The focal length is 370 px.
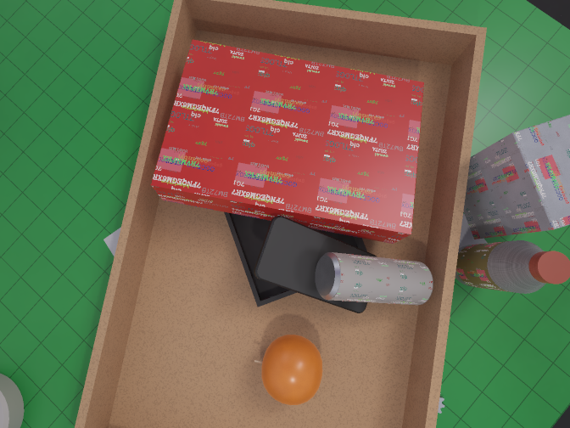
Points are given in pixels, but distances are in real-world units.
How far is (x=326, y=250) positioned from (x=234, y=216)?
5.69 inches

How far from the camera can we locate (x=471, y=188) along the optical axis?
1.583 feet

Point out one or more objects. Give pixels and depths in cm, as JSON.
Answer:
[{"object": "bottle", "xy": [511, 267], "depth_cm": 38.7}, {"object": "can", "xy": [372, 279], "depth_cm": 41.3}, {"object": "box", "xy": [293, 142], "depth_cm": 44.3}]

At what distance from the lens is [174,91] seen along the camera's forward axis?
0.514m

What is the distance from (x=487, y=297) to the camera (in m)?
0.506

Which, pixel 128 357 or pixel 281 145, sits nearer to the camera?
pixel 281 145

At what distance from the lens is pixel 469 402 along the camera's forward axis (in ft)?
1.608

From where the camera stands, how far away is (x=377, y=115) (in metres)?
0.461

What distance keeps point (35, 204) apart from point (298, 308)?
16.20 inches

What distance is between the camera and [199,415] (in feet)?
1.607

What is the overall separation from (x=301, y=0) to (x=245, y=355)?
1.713ft

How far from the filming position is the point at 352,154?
445 mm

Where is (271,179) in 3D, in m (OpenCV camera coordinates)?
(-0.017, -0.040, 0.428)

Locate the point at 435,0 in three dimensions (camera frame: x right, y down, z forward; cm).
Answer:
(22.1, -31.5, 56.1)

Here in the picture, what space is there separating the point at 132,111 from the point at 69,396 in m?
0.411

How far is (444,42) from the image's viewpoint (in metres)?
0.497

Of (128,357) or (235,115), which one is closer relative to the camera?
(235,115)

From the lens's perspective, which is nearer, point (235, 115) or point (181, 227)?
point (235, 115)
